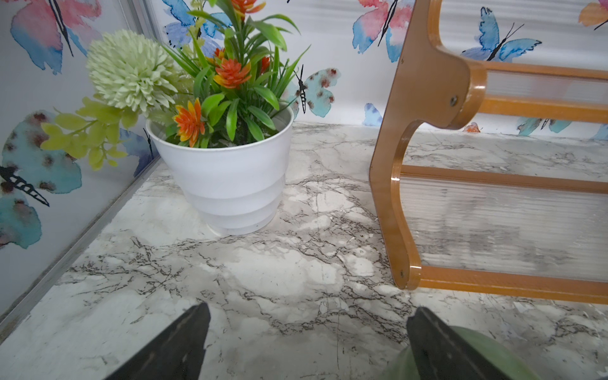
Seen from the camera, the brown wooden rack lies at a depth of 17 cm.
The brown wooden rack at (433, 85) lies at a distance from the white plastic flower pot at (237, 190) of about 18 cm.
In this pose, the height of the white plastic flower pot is 11 cm.
